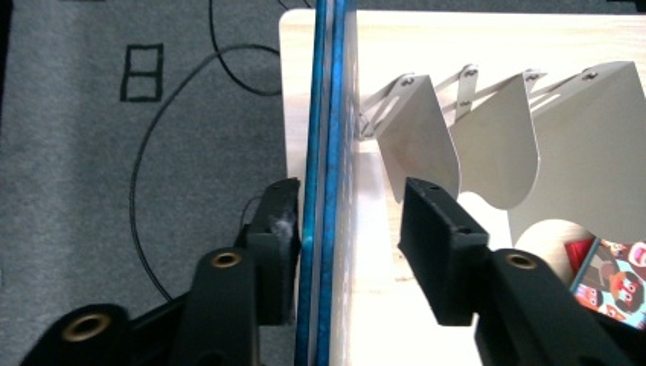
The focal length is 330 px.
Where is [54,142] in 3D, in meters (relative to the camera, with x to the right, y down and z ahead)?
(-0.787, -0.119, 0.959)

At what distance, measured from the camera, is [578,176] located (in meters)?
0.296

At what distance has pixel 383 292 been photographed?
0.353 metres

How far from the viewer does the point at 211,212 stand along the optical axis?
0.967 meters

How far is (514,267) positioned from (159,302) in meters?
1.015

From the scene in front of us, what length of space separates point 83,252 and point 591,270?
1.108m

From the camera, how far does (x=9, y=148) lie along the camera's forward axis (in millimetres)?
945

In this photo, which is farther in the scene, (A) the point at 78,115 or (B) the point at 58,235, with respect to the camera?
(A) the point at 78,115

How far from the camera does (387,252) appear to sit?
1.191ft

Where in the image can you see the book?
(326, 153)

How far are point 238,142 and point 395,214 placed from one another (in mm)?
749

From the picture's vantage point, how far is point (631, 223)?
25.2cm

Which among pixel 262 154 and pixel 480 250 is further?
pixel 262 154

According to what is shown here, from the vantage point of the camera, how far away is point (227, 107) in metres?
1.039

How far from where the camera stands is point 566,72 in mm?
447

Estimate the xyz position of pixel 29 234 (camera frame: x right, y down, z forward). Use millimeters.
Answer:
(-808, 139, 903)

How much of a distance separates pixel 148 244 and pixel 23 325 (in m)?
0.356

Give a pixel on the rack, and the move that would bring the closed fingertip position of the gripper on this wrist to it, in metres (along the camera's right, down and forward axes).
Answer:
(495, 144), offset (0.142, -0.042, 0.175)

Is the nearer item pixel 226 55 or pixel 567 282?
pixel 567 282
